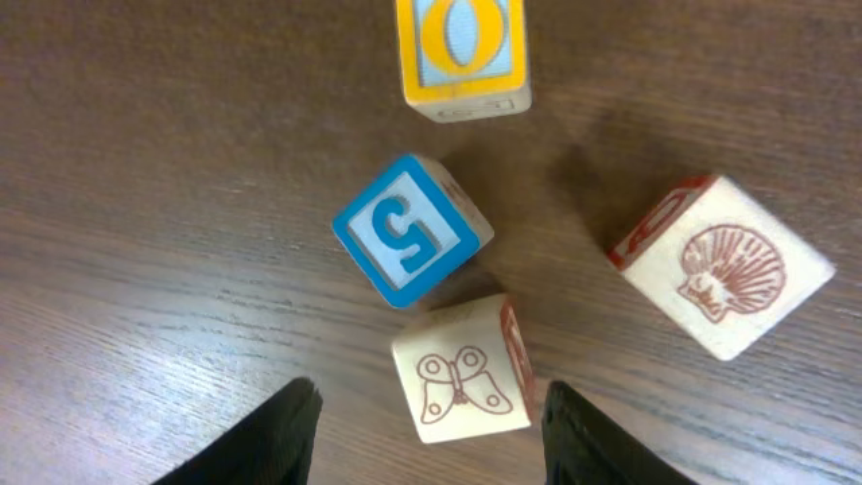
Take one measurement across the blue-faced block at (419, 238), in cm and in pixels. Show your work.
Physical span: about 3.0 cm
Edge pixels: (373, 182), (447, 273)
Apparent span = sqrt((447 - 373)^2 + (273 - 182)^2) = 117 px
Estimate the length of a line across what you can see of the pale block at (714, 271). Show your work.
Physical span: about 3.0 cm
Edge pixels: (673, 318), (766, 212)
Apparent span = sqrt((766 - 673)^2 + (318 - 212)^2) = 141 px
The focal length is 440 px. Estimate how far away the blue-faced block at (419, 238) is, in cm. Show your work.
Depth = focal length * physical span / apparent span = 440 * 3.0 / 117 = 11.3 cm
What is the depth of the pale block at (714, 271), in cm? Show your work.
Depth = focal length * physical span / apparent span = 440 * 3.0 / 141 = 9.4 cm
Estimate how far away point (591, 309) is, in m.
0.131
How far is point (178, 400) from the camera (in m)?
0.178
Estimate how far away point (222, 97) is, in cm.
15.9
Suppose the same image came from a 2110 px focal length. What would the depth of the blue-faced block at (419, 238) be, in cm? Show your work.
Depth = focal length * physical span / apparent span = 2110 * 3.0 / 117 = 54.1 cm
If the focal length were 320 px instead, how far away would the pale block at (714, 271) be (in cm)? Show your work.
Depth = focal length * physical span / apparent span = 320 * 3.0 / 141 = 6.8 cm
